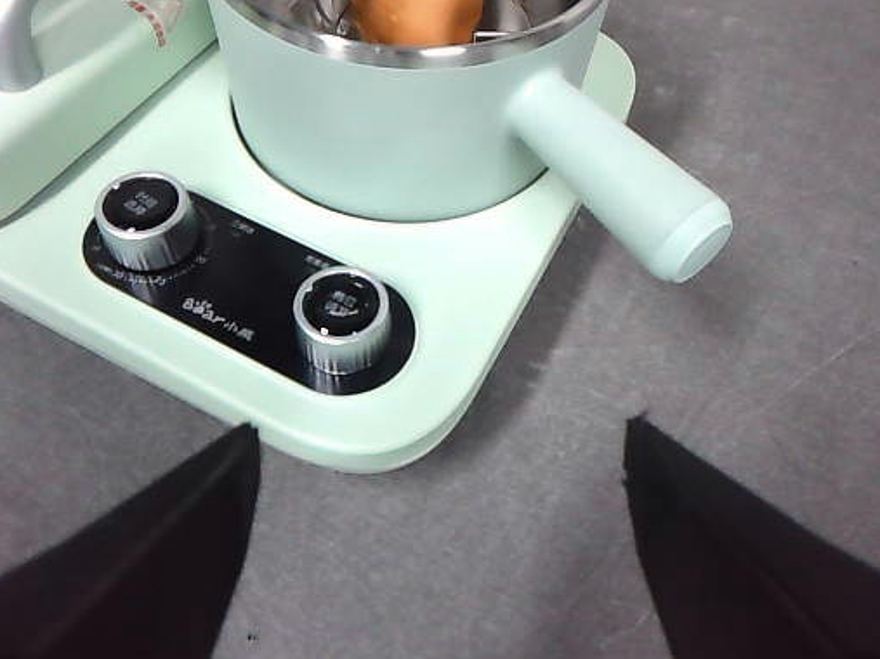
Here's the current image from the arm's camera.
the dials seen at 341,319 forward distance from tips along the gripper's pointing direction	13.6 cm
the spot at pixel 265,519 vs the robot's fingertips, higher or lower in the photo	lower
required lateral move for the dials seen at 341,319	left
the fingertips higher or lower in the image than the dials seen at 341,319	lower
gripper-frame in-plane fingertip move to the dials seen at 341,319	3.5 cm left; 4.3 cm down
